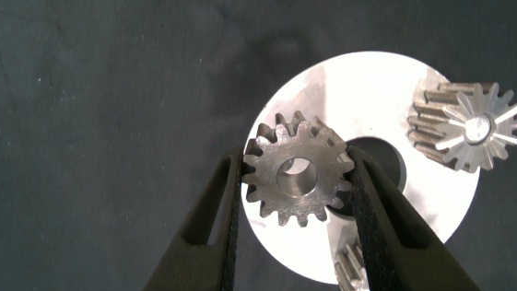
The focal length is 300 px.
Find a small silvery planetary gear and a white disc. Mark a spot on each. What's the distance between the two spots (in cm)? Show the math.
Small silvery planetary gear: at (464, 123), depth ≈ 13.7 cm
White disc: at (359, 88), depth ≈ 15.5 cm
Difference across the image ≈ 4.8 cm
Depth difference = 15.5 - 13.7 = 1.8 cm
Distance = √(difference across the image² + depth difference²) = √(4.8² + 1.8²) = 5.1 cm
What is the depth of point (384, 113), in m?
0.16
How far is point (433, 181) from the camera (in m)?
0.17
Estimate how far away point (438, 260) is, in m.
0.07
